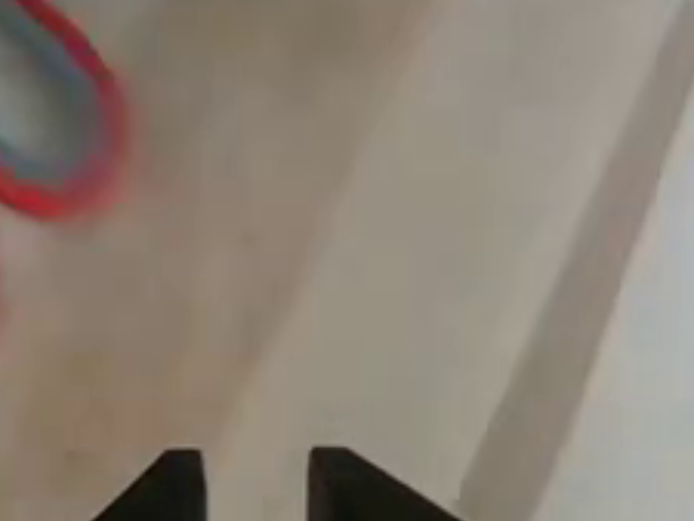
**Question:** Kindly provide the distance between pixel (87, 319) and pixel (90, 208).
1. 0.152 meters
2. 0.077 meters
3. 0.020 meters
4. 0.039 meters
**Answer:** 3. 0.020 meters

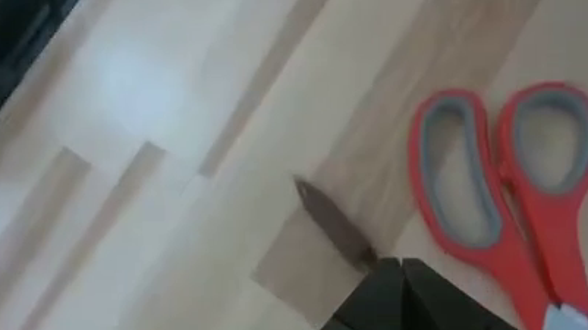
**Question:** Kindly provide the distance between pixel (101, 220) and pixel (106, 235).
**Answer:** 0.008 meters

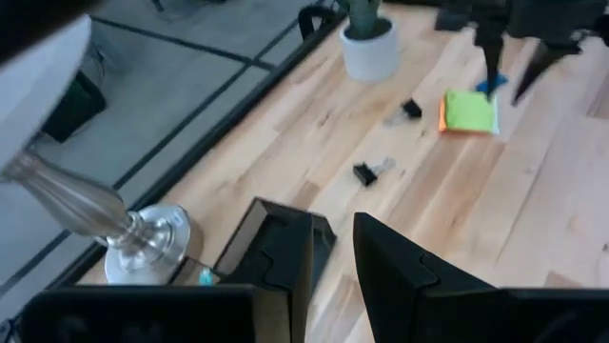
**Question:** Kindly provide the distance between pixel (374, 42) and pixel (422, 193).
1. 0.111 meters
2. 0.170 meters
3. 0.260 meters
**Answer:** 3. 0.260 meters

